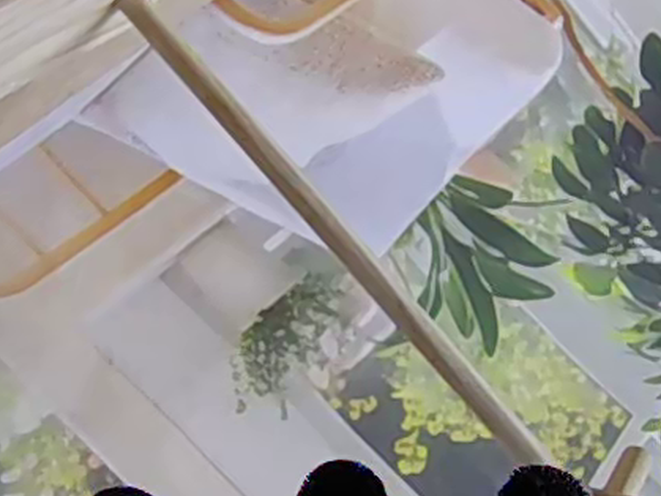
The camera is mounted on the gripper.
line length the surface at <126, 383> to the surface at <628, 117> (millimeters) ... 470
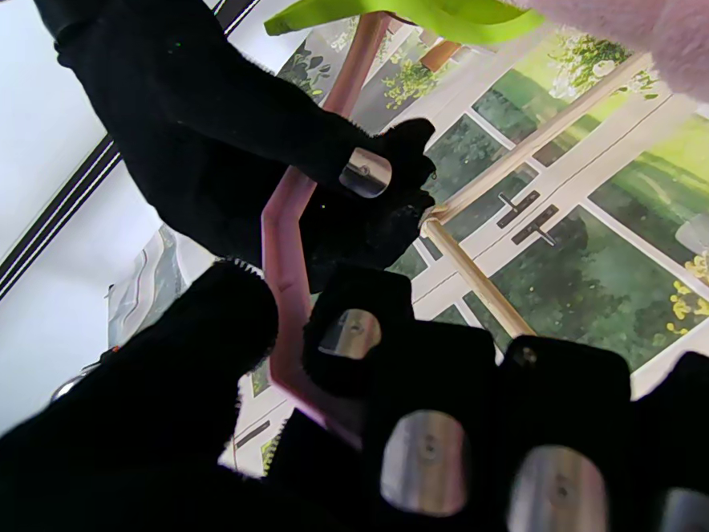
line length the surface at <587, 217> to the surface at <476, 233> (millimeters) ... 147
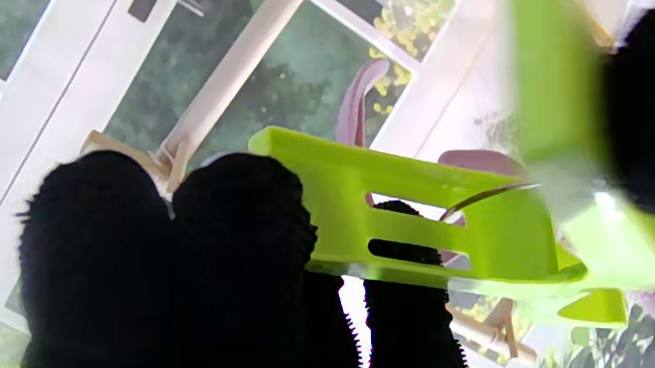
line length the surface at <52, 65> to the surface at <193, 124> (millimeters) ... 263
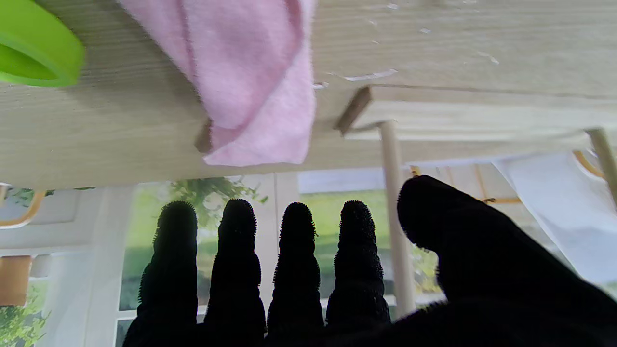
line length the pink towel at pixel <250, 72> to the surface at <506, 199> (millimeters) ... 503
